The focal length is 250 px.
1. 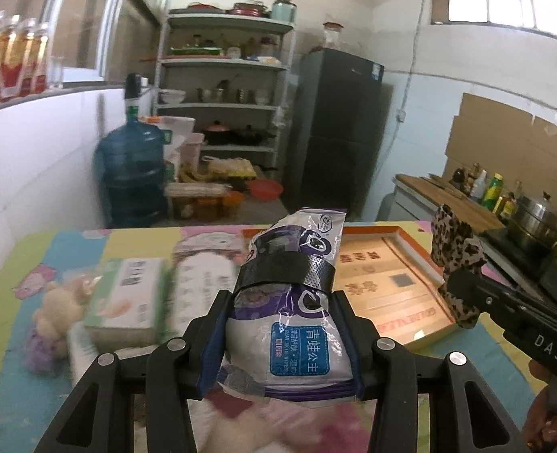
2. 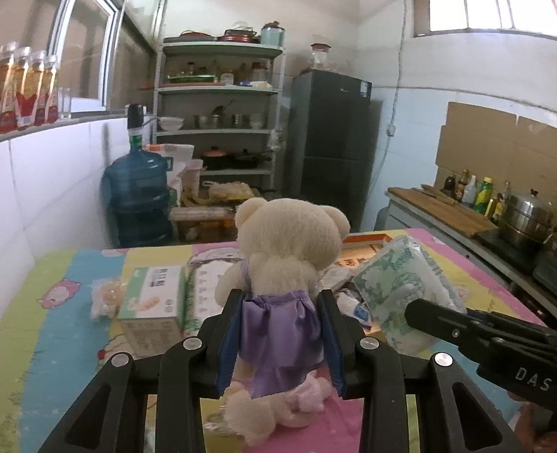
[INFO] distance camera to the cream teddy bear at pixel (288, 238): 5 inches
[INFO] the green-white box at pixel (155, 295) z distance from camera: 9 inches
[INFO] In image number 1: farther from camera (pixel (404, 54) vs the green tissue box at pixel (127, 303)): Pixel (404, 54)
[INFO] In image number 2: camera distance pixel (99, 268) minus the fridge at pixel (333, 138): -61 inches
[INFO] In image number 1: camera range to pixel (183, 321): 7 inches
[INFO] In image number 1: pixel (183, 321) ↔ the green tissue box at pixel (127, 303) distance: 2 inches
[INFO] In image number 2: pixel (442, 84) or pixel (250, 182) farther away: Pixel (250, 182)
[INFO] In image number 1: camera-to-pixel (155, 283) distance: 7 inches
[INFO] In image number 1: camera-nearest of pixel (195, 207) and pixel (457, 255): Pixel (457, 255)
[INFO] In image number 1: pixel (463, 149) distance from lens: 47 inches
